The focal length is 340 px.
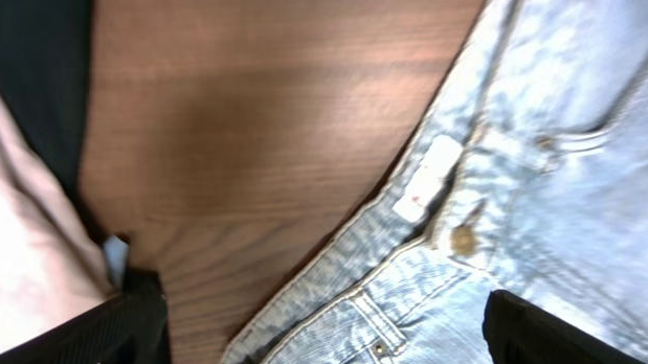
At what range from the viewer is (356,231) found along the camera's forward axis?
0.215 m

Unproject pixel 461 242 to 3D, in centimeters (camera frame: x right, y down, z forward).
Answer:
(8.7, 3.8, 21.5)

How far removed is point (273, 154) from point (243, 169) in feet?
0.068

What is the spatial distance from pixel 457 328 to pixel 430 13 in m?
0.203

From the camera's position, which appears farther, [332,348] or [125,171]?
[332,348]

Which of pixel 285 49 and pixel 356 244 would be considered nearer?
pixel 285 49

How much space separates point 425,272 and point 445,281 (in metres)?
0.015

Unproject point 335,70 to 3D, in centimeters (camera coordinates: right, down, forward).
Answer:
(0.7, -6.4, 19.4)

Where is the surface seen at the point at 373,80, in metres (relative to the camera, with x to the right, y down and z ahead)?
(0.028, -0.059, 0.196)

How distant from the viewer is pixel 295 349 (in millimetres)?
232

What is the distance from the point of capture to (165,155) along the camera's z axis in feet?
0.661

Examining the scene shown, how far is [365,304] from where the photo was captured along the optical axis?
0.738 feet

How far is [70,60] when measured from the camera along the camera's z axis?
0.181 meters

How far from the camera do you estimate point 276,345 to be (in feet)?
0.758

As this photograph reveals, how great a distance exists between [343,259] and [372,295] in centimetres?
3.1

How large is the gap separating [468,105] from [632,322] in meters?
0.196

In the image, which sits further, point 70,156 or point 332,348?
point 332,348

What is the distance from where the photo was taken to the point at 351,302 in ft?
0.737

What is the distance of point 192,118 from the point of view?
0.648 feet

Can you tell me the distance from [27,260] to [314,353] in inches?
6.89

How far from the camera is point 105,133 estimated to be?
0.198 meters
